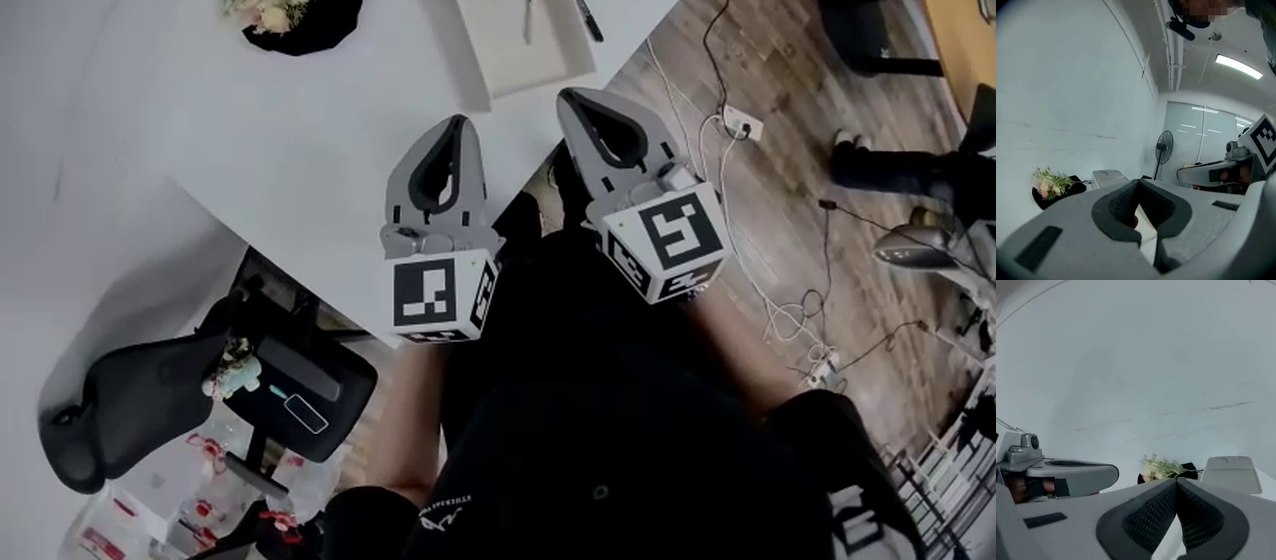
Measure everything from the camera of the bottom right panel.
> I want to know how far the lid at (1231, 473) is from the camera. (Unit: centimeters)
I'd estimate 34.7 cm.
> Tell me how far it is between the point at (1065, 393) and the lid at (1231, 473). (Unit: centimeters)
Around 89.5 cm, point to point.
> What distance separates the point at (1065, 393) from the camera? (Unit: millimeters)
About 711 mm from the camera.
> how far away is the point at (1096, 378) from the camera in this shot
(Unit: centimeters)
66.7 cm from the camera.
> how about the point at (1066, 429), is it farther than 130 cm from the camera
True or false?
false
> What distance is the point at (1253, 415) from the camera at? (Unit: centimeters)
51.8 cm or so.
